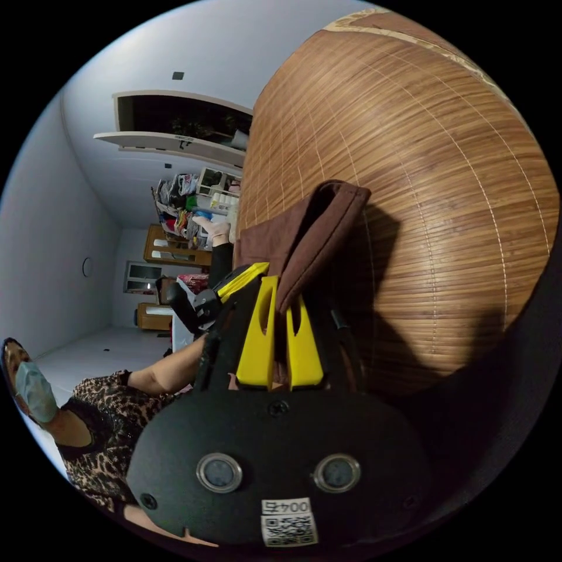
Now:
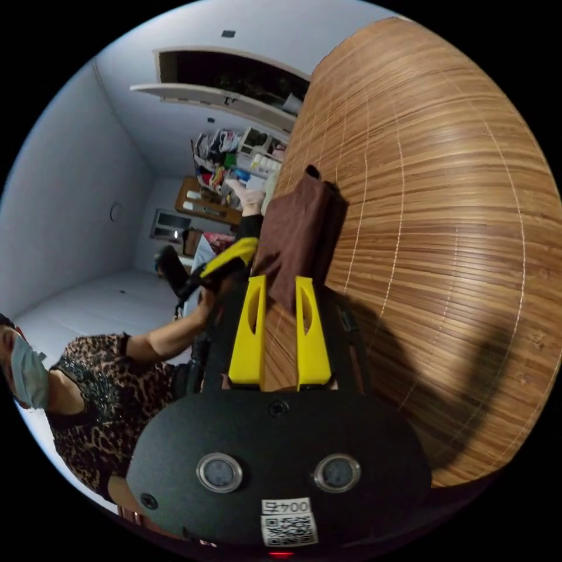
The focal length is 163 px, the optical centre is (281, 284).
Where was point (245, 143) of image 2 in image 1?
[202, 184]
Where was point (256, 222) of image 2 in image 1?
[228, 250]
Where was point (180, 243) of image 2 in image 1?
[155, 293]
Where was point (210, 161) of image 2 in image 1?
[172, 206]
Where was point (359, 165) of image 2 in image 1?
[296, 176]
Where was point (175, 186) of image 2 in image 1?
[141, 236]
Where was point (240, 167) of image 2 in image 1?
[201, 207]
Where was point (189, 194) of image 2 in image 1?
[156, 243]
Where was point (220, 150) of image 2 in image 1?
[181, 194]
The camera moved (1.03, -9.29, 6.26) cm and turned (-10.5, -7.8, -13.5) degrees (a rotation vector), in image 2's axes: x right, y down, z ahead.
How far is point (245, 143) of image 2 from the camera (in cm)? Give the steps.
In image 1: (202, 184)
Lens distortion: too large to triangulate
Depth: about 206.4 cm
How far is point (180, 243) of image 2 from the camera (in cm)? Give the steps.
In image 1: (155, 293)
Lens distortion: too large to triangulate
Depth: about 498.9 cm
